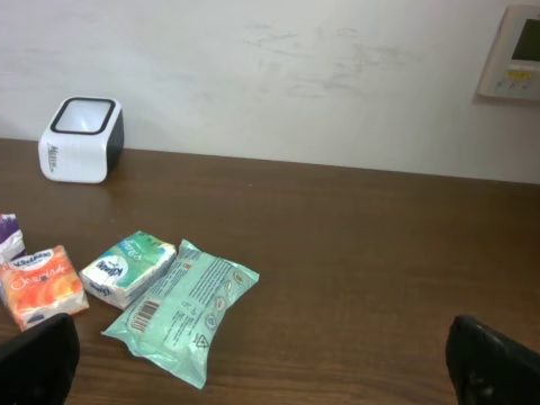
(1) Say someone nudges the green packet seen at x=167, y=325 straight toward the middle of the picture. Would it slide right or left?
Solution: right
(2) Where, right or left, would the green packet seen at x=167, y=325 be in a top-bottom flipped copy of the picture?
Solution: left
